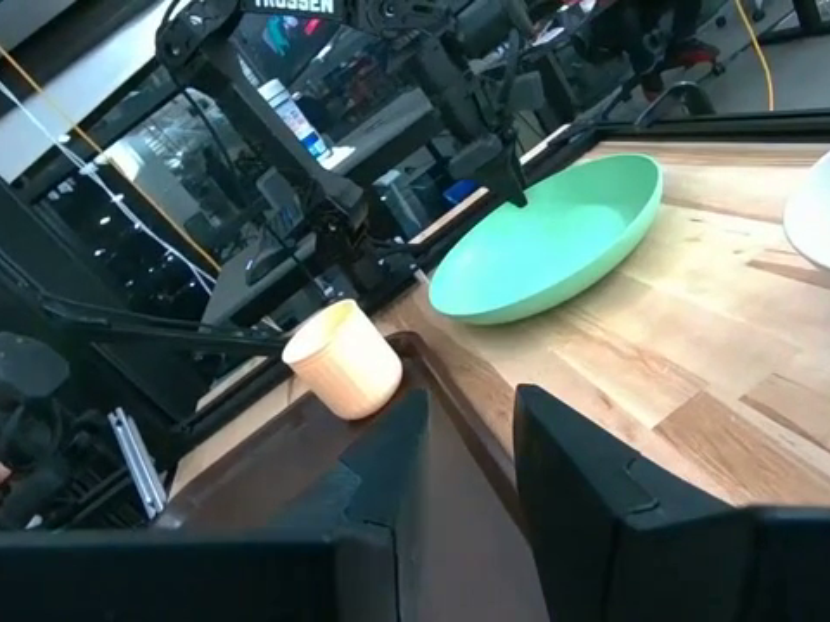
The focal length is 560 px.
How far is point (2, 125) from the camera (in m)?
2.966
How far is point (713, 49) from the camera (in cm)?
320.9
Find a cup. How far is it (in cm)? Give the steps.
Position in the image: (341, 356)
Edges: (315, 391), (378, 332)
Apparent span = sqrt((378 - 315)**2 + (391 - 332)**2) = 86 px
Real span ~ 8.0 cm
Distance = focal length * real span / apparent span = 560 * 8.0 / 86 = 52.1 cm
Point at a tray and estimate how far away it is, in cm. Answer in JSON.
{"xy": [479, 581], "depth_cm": 31.3}
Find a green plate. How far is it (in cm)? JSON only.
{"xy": [545, 247], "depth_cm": 59.7}
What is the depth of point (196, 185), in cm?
343.7
